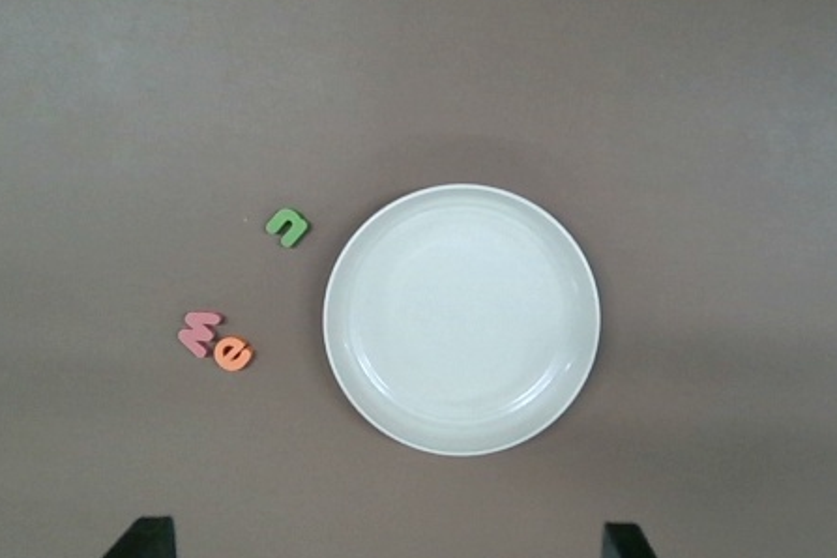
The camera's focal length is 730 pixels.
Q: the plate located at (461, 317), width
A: The plate located at (461, 317) is roughly 0.20 m across.
